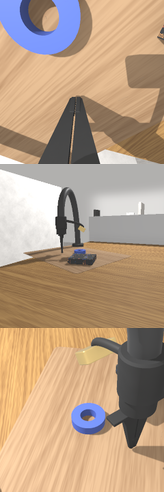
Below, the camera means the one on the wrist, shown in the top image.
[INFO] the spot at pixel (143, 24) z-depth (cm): 12.1
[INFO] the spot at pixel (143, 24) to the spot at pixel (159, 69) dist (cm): 6.3
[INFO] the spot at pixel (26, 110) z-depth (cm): 18.8
